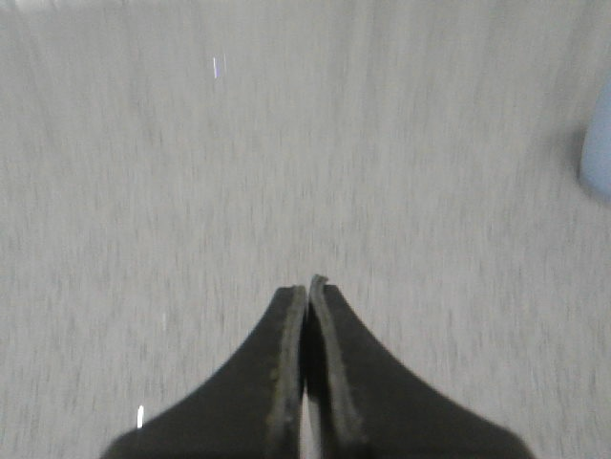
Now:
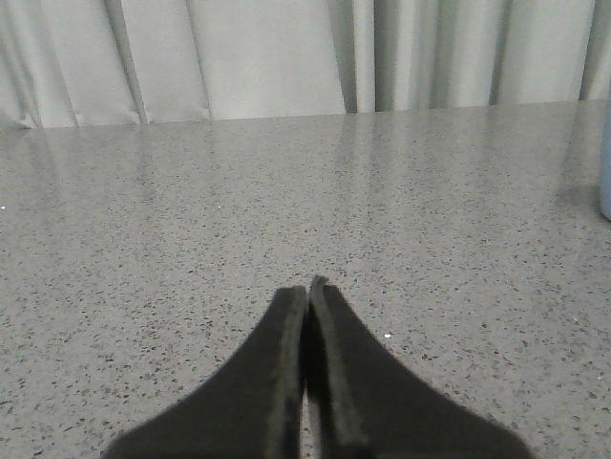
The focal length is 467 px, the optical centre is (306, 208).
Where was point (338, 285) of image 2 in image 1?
[332, 266]
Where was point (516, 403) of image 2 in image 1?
[467, 394]
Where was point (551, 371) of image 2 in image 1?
[499, 363]
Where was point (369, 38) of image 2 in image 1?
out of view
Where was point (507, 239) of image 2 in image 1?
[486, 207]
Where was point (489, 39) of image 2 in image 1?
out of view
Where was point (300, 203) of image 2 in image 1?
[296, 153]
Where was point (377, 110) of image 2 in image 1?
out of view
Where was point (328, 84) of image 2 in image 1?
out of view
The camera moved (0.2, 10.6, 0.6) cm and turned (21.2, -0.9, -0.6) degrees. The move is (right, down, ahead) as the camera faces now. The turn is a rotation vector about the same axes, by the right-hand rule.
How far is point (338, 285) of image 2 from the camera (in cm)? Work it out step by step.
Same point in image 1: (332, 266)
Lens distortion: small
With the camera's turn undone = (332, 266) rotated by (-21.2, 0.9, 0.6) degrees = (342, 460)
Disparity in y = 460 - 285 = 175 px
Pixels from centre = 460 - 208 = 252 px
Depth = (focal length * move down - pixels from centre * move ahead) / disparity = (467 * 10.6 - 252 * 0.6) / 175 = (4950.2 - 151.2) / 175 = 4799 / 175 = 27.4 cm
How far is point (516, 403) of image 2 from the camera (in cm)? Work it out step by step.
Same point in image 1: (467, 394)
Lens distortion: small
With the camera's turn undone = (467, 394) rotated by (-21.2, 0.9, 0.6) degrees = (517, 647)
Disparity in y = 647 - 403 = 244 px
Pixels from centre = 647 - 208 = 439 px
Depth = (focal length * move down - pixels from centre * move ahead) / disparity = (467 * 10.6 - 439 * 0.6) / 244 = (4950.2 - 263.4) / 244 = 4686.8 / 244 = 19.2 cm
